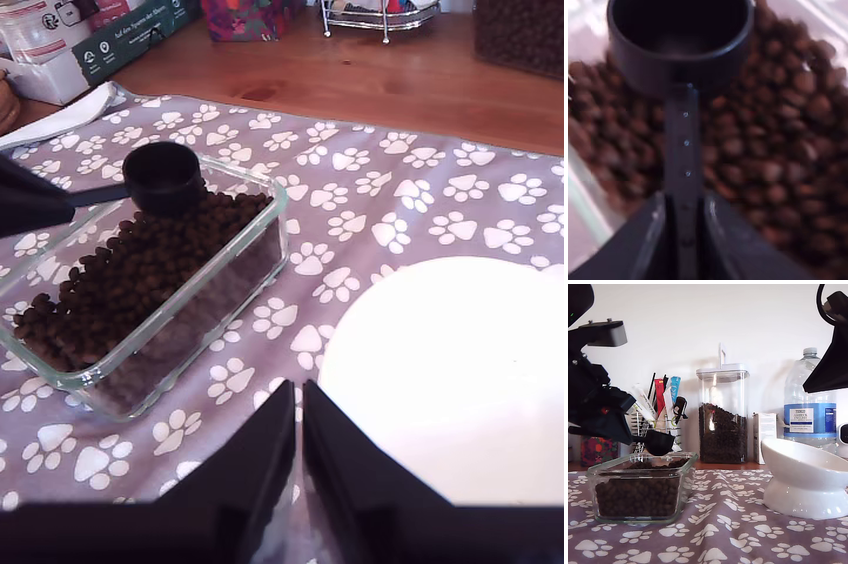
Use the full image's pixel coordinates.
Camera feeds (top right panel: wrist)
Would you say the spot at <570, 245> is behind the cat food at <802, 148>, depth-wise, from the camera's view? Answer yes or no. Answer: Yes.
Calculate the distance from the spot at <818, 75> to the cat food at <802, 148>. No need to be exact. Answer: 3 cm.
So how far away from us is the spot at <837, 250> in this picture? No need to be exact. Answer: 18 cm.
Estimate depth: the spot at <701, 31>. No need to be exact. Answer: 17 cm.
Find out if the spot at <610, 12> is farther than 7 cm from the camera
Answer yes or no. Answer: Yes.
